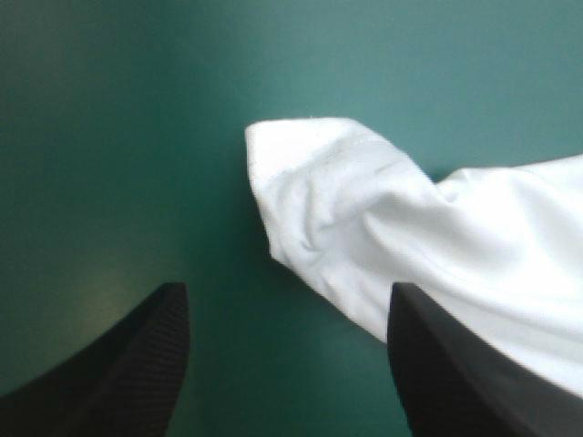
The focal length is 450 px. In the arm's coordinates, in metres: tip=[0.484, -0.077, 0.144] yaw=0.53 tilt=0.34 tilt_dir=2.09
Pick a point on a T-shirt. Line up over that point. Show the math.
T-shirt: pixel (363, 208)
Spot straight below the gripper: (291, 270)
Error right in the image ≈ 0.029 m
Error up in the image ≈ 0.024 m
Image right, in the arm's axes = (cos(yaw), sin(yaw)) = (cos(0.53), sin(0.53)) = (0.863, 0.506)
Image up, in the arm's axes = (-sin(yaw), cos(yaw)) = (-0.506, 0.863)
Move = error right × image right + error up × image up = 0.029 × (0.863, 0.506) + 0.024 × (-0.506, 0.863) = (0.013, 0.035) m
New position = tip + move = (0.484, -0.077) + (0.013, 0.035) = (0.497, -0.042) m
Length of the move = √(0.013² + 0.035²) = 0.037 m
Lined up before moving (within 0.02 m)? 0.037 ≥ 0.02, so no
